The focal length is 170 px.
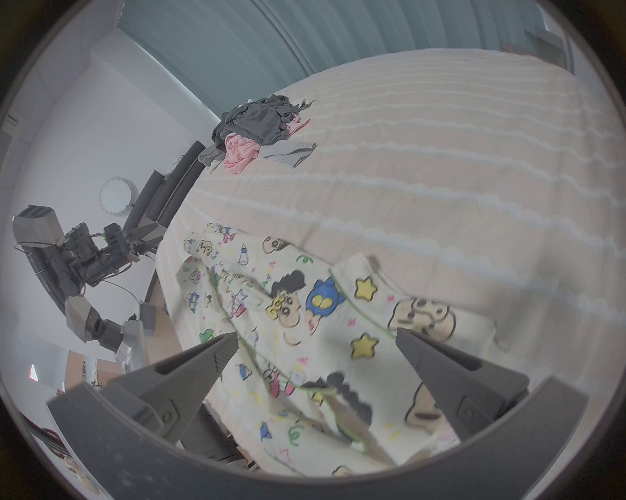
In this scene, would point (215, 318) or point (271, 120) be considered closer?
point (215, 318)

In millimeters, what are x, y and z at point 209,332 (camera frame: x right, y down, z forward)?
(-182, 145, 252)

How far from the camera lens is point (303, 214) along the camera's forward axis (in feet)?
0.84

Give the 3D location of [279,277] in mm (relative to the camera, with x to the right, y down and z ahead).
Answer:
(-42, 35, 214)

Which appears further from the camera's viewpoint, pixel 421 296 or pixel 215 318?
pixel 215 318

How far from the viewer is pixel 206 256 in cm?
31.8

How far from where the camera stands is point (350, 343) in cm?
12.2

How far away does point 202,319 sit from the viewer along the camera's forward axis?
27.4cm

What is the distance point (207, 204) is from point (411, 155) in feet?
2.02

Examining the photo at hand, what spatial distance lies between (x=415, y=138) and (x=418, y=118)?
6.5 centimetres

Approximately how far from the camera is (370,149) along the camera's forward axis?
9.52 inches

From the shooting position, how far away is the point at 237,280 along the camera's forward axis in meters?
0.24

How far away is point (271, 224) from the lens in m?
0.29

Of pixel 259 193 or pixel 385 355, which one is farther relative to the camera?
pixel 259 193

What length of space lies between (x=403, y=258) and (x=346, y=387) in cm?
12.6

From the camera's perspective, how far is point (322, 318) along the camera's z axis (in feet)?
0.48

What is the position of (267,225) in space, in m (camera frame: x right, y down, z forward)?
(-0.079, -0.044, 0.291)

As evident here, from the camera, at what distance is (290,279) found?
0.20 meters

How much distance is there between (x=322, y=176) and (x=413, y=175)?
143 millimetres

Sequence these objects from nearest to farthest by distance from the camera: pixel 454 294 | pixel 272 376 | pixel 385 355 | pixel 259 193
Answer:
pixel 385 355 < pixel 454 294 < pixel 272 376 < pixel 259 193

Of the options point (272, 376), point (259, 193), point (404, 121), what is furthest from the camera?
point (259, 193)

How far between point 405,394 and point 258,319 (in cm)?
19.1

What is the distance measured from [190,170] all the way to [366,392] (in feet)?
8.58
